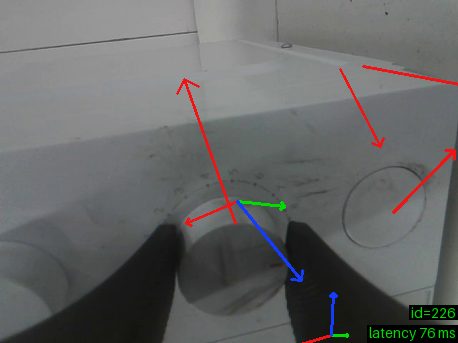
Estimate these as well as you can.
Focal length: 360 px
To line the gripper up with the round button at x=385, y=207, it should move 61 millimetres to the right and 4 millimetres up.
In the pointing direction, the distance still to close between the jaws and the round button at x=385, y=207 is 21 millimetres.
